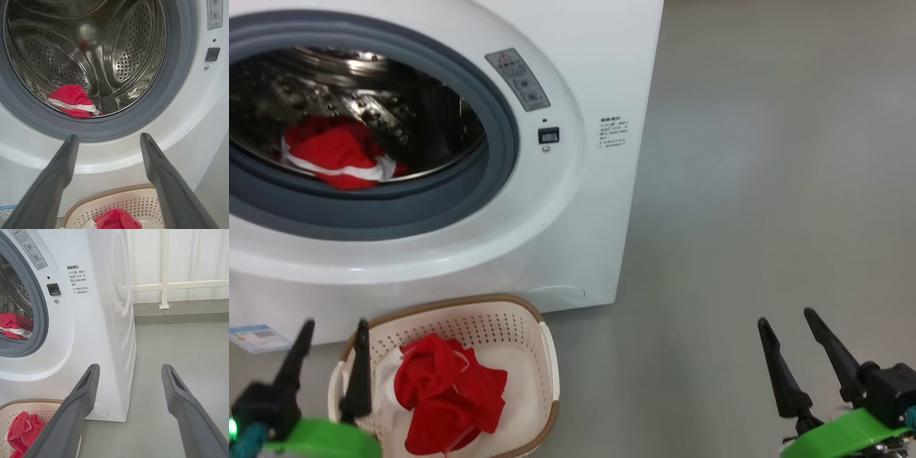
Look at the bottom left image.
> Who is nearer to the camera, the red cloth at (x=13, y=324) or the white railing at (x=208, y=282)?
the red cloth
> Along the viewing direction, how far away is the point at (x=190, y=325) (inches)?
43.9in
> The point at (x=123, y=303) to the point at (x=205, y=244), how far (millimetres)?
939mm
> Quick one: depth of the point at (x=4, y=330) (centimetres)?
52.2cm
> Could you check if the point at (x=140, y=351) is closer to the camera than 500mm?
no
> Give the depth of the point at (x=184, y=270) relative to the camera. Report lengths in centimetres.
114.8cm
